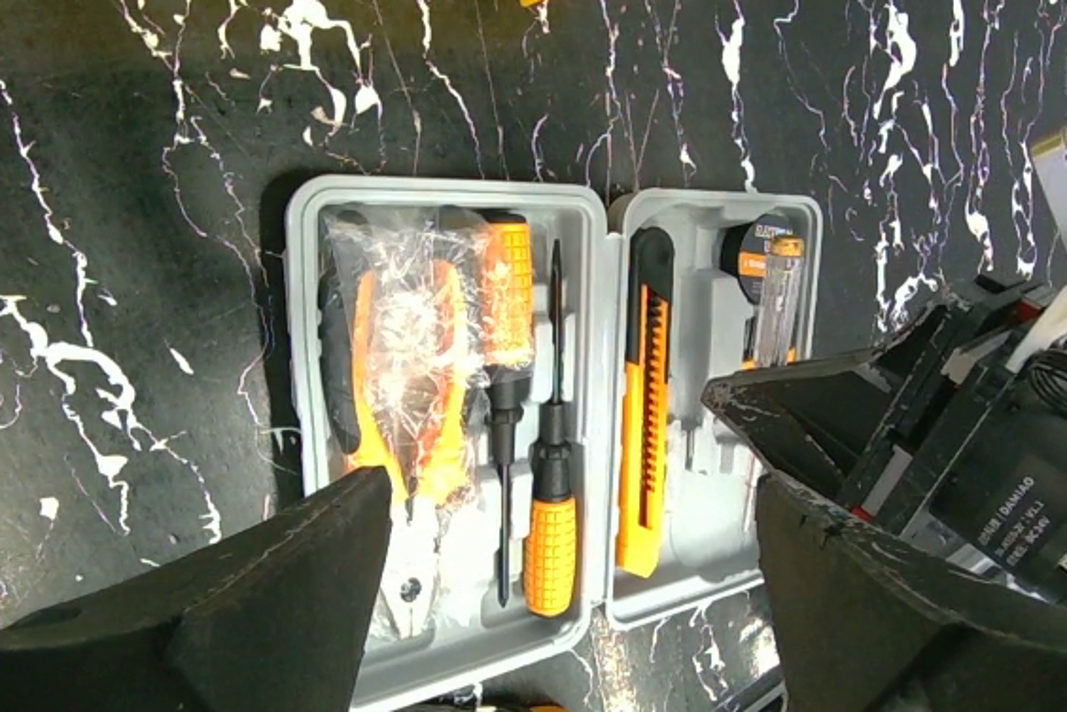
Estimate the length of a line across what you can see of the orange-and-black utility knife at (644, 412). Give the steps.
Physical span ≈ 15.7 cm
Edges: (638, 574), (652, 228)
Span in the image = √((652 - 638)² + (574 - 228)²) = 346 px
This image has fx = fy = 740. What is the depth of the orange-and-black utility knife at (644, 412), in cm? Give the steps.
Depth = focal length · physical span / span in the image = 740 · 15.7 / 346 = 33.6 cm
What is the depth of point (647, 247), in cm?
30.8
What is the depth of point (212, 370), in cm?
24.6
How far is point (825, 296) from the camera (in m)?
0.411
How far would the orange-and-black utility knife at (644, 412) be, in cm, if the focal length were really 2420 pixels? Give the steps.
Depth = focal length · physical span / span in the image = 2420 · 15.7 / 346 = 109.8 cm
